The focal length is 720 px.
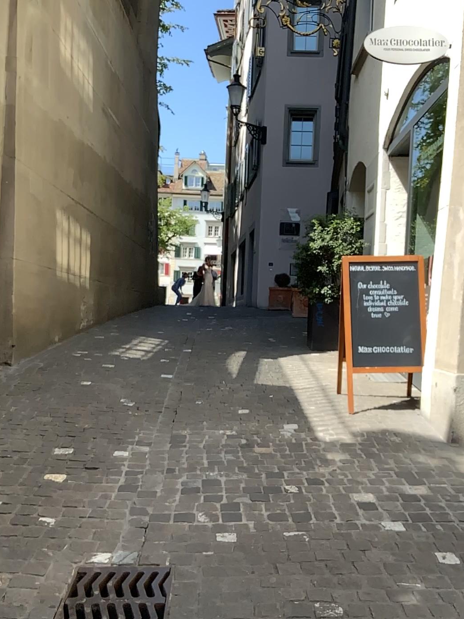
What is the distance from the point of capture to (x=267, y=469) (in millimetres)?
3995

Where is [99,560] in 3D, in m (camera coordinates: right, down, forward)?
(-0.52, 1.00, 2.84)

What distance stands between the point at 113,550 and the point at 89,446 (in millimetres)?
1389

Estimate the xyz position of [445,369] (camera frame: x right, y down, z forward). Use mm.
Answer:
(1412, 396, 4683)

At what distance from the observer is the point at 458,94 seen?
192 inches

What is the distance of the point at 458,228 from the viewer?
4664 millimetres

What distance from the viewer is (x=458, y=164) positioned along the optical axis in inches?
187

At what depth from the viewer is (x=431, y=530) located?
3.17 meters

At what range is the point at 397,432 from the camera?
185 inches

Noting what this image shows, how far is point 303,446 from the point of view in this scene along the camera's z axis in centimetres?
444

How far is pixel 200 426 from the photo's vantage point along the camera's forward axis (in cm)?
488

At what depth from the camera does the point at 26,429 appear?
4.53 meters

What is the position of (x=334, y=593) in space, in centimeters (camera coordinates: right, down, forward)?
(38, 106, 261)
